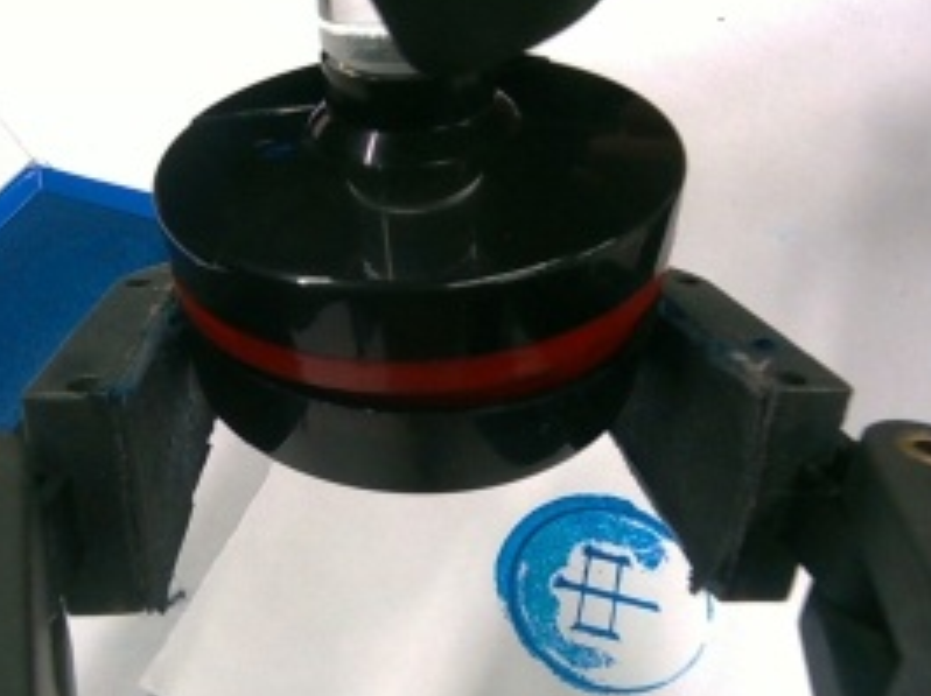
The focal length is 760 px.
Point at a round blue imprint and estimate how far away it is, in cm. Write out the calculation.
Pixel: (596, 592)
Edge pixels: (542, 504), (658, 687)
Span in pixels = √((658 − 542)² + (687 − 504)²) = 217 px
Actual span ≈ 4.2 cm
Distance = focal length × actual span / span in pixels = 760 × 4.2 / 217 = 14.7 cm
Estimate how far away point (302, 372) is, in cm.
6.7
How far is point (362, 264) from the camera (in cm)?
6.3
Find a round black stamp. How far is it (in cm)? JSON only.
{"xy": [421, 264], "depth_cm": 6.2}
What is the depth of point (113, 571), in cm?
6.9
